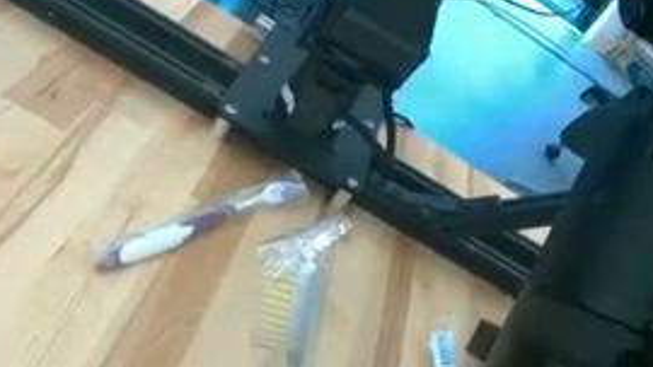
What is the distance between the camera and the spot at pixel (x=605, y=218)? I need it in mm.
170
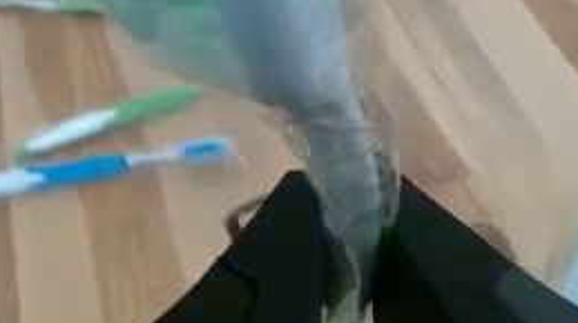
What is the distance between the camera and the spot at pixel (x=146, y=125)? I need it in mm.
455
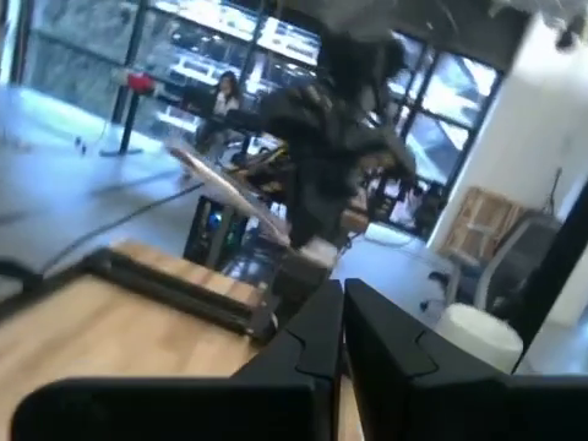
What is the distance between the camera and the spot at pixel (x=15, y=308)? I need it in mm.
562
